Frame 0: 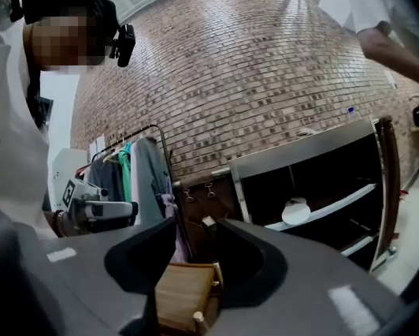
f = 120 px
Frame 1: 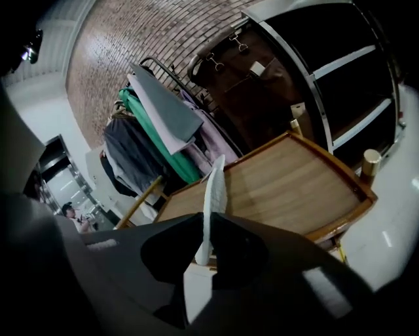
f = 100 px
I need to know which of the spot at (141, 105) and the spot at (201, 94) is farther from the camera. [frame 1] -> I think the spot at (201, 94).
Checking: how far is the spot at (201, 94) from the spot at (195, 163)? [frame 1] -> roughly 40.5 cm
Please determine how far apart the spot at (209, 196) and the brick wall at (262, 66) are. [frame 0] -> Best guess: 124.4 cm.
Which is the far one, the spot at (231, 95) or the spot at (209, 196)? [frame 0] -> I'd go with the spot at (231, 95).
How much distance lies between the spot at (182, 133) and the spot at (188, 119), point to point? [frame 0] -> About 14.3 cm, straight-line.
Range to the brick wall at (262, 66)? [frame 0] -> 87.4 cm, roughly.
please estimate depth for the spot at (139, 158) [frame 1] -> Depth: 60.5 cm.
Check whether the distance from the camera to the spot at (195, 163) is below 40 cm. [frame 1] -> nope
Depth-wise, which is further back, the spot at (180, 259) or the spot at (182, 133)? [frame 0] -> Looks like the spot at (182, 133).
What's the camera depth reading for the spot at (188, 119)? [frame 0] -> 101.2 cm from the camera.
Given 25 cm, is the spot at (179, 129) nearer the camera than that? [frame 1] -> nope
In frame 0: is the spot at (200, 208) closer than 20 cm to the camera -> nope
